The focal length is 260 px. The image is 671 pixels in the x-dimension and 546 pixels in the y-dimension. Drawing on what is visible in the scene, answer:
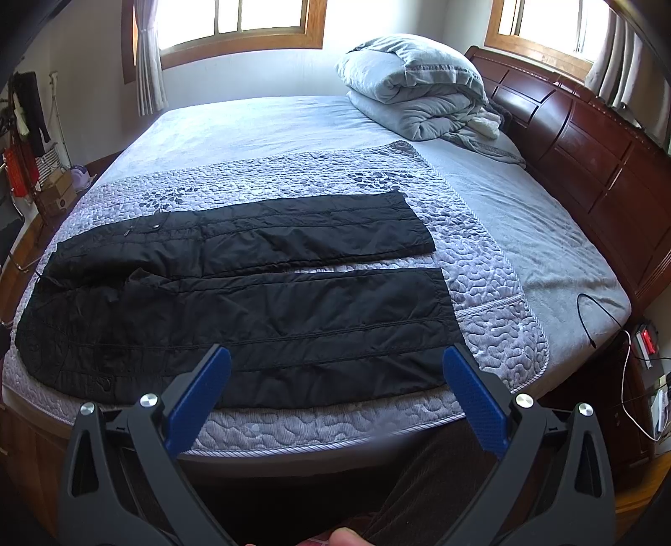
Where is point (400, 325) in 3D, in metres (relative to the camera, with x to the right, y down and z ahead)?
(0.095, 0.075, 0.374)

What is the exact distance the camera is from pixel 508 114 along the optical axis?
3.071 feet

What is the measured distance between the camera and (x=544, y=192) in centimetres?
79.2

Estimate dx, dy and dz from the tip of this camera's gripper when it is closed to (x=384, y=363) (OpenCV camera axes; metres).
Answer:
(0.064, 0.084, 0.205)

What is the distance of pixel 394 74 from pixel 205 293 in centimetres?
105.4

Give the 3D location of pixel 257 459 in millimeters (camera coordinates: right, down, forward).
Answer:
(-100, 228, 248)

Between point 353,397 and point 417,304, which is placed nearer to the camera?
point 353,397

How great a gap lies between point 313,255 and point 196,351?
0.831ft

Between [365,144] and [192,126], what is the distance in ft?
2.902

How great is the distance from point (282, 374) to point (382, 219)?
0.378 m

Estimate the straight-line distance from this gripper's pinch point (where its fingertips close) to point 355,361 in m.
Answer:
0.221

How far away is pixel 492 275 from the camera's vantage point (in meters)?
0.457

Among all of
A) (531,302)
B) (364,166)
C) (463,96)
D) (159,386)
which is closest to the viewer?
(159,386)

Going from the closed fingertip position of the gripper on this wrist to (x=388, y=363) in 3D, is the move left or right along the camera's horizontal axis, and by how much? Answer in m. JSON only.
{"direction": "right", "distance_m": 0.070}

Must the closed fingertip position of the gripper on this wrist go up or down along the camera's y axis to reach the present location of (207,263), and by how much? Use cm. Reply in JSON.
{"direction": "up", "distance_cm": 5.9}

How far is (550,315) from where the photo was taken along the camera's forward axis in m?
0.413

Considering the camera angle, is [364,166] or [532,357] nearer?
[532,357]

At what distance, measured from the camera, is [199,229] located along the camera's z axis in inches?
18.83

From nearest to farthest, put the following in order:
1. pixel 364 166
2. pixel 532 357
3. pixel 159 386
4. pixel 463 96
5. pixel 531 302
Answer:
pixel 159 386 < pixel 532 357 < pixel 531 302 < pixel 364 166 < pixel 463 96

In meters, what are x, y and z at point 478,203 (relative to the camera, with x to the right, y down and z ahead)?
(0.411, -0.210, 0.643)

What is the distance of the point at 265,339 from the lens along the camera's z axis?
343 mm

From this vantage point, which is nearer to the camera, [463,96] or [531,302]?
[531,302]

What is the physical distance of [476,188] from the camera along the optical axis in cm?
70.4

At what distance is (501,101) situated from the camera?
100.4 centimetres

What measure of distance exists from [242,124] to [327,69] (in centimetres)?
125.7

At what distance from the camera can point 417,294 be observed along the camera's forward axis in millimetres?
412

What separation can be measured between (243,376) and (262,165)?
637mm
